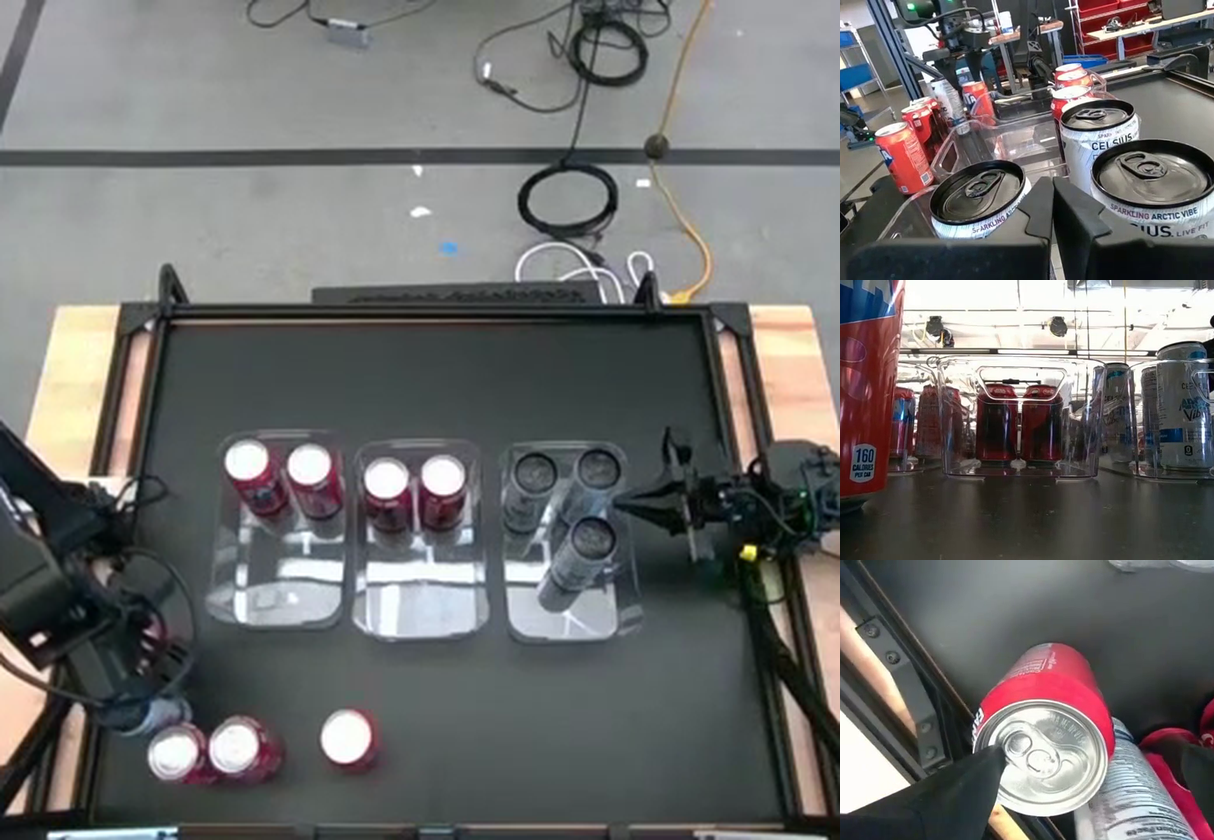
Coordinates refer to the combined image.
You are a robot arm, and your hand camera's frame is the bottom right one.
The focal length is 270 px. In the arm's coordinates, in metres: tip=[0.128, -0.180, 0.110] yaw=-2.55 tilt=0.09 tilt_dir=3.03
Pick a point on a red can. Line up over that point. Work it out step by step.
Red can: at (1043, 745)
Where the gripper would land: (1090, 757)
Offset right in the image ≈ -0.019 m
Offset up in the image ≈ 0.009 m
Image right, in the arm's axes = (cos(yaw), sin(yaw)) = (cos(-2.55), sin(-2.55)) = (-0.830, -0.558)
Image up, in the arm's axes = (-sin(yaw), cos(yaw)) = (0.558, -0.830)
Move = offset right * image right + offset up * image up = -0.019 * (-0.830, -0.558) + 0.009 * (0.558, -0.830) = (0.021, 0.003) m
Goal = tip + move = (0.128, -0.180) + (0.021, 0.003) = (0.149, -0.177) m
Distance to move = sqrt(0.021^2 + 0.003^2) = 0.021 m
Lined up before moving (within 0.02 m)? 0.021 >= 0.02, so no
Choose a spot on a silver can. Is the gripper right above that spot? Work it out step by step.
Silver can: at (1141, 806)
Where the gripper would land: (1090, 757)
Offset right in the image ≈ 0.024 m
Offset up in the image ≈ -0.026 m
Image right, in the arm's axes = (cos(yaw), sin(yaw)) = (cos(-2.55), sin(-2.55)) = (-0.830, -0.558)
Image up, in the arm's axes = (-sin(yaw), cos(yaw)) = (0.558, -0.830)
Move = offset right * image right + offset up * image up = 0.024 * (-0.830, -0.558) + (-0.026) * (0.558, -0.830) = (-0.034, 0.008) m
Goal = tip + move = (0.128, -0.180) + (-0.034, 0.008) = (0.094, -0.172) m
Distance to move = sqrt((-0.034)^2 + 0.008^2) = 0.035 m
Lined up (within 0.02 m)? 0.035 >= 0.02, so no
